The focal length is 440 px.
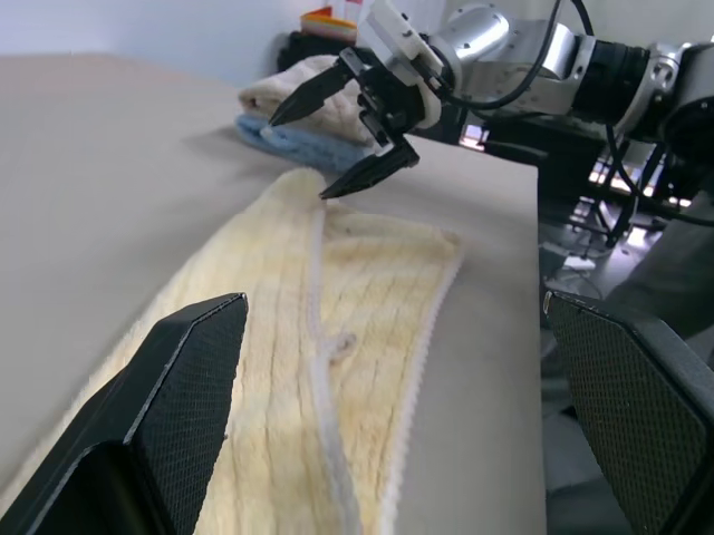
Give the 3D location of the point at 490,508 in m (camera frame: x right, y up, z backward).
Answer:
(0.053, -0.092, -0.169)

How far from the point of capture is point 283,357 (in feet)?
0.665

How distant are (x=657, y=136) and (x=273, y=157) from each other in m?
0.353

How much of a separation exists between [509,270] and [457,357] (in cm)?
13.1

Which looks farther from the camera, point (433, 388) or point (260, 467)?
point (433, 388)

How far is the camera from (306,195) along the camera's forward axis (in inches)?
15.13

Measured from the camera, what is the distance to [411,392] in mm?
211

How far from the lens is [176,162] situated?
0.415 meters

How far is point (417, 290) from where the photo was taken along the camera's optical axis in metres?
0.288

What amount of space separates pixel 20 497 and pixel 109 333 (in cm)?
17.6

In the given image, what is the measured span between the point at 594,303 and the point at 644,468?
31 millimetres

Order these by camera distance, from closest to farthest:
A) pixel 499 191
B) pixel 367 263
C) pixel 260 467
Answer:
pixel 260 467 → pixel 367 263 → pixel 499 191

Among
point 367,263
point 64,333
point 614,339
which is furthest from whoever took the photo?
point 367,263

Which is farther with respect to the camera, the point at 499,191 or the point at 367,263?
the point at 499,191

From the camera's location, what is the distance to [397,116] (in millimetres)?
325

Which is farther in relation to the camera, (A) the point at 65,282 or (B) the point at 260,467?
(A) the point at 65,282

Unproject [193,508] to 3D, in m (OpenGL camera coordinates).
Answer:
(-0.026, -0.039, -0.071)

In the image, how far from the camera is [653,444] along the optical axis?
0.214 ft

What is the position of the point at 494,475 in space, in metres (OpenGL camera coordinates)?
(0.058, -0.085, -0.182)

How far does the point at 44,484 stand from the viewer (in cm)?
5.3

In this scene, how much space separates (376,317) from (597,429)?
0.172 meters

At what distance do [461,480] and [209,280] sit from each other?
165mm

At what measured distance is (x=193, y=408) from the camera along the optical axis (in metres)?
0.073
